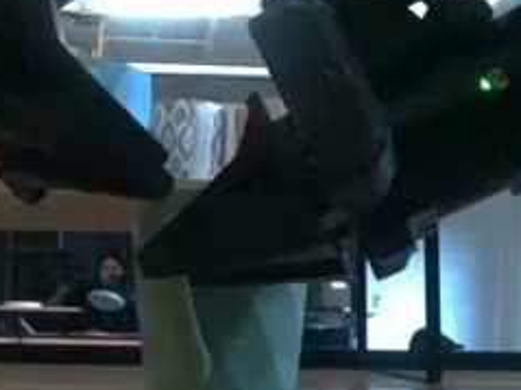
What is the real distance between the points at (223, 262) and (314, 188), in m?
0.08
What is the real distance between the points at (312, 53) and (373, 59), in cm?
7.0
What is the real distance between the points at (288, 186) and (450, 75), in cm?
6.8
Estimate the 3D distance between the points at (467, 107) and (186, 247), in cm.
10.7
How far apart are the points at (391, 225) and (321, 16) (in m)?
0.15
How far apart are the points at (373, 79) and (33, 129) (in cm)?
12.0
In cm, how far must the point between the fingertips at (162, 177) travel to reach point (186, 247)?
2.9
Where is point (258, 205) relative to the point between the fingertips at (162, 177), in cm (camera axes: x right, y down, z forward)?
3.4, 1.2, -1.8
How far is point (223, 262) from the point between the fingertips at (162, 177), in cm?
4.2
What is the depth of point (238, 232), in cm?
25.6
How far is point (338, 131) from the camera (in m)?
0.18
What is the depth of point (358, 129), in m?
0.18
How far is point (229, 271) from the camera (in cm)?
30.1
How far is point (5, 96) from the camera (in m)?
0.26
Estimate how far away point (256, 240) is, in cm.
24.9
